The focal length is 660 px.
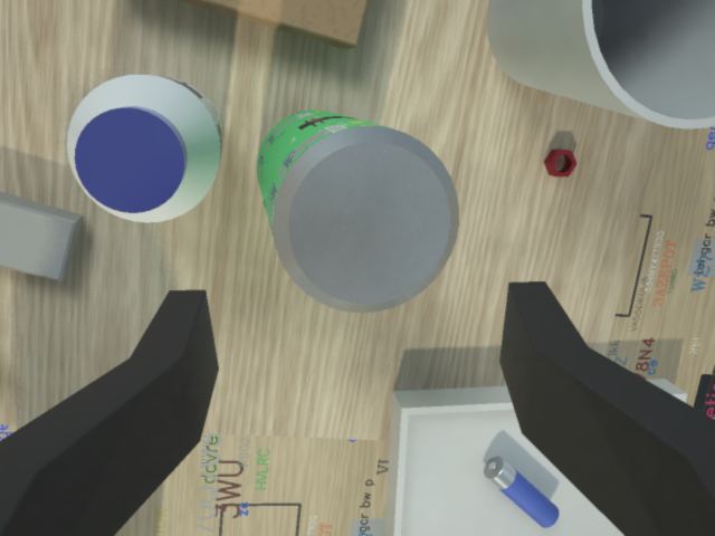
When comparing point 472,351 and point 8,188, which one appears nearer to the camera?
point 8,188

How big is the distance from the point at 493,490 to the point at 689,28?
25.1 cm

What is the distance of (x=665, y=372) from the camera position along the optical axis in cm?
37.3

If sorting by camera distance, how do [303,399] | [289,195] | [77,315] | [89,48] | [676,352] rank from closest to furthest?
1. [289,195]
2. [89,48]
3. [77,315]
4. [303,399]
5. [676,352]

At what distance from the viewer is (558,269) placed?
0.34 m

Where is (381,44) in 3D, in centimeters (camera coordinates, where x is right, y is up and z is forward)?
(1.1, 10.1, 29.8)

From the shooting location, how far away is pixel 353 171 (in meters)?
0.17

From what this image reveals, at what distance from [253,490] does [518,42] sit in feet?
0.83

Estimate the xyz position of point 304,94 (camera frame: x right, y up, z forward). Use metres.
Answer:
(-0.024, 0.078, 0.297)

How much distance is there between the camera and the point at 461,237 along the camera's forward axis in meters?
0.33

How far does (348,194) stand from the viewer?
176 millimetres

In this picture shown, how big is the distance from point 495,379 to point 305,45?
19.6 centimetres

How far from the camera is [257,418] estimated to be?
0.34 metres

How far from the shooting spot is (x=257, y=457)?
1.118ft

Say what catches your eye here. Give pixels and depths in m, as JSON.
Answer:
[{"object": "can", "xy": [356, 210], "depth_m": 0.178}, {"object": "nut", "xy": [566, 166], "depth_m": 0.326}, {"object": "tray", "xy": [460, 460], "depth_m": 0.360}, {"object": "block", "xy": [37, 237], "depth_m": 0.277}, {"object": "bottle", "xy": [145, 146], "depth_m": 0.188}, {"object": "battery", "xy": [521, 491], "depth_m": 0.355}]

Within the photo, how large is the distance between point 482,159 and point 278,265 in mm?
111

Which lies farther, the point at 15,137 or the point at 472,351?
the point at 472,351

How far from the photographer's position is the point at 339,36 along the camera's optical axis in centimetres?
26.8
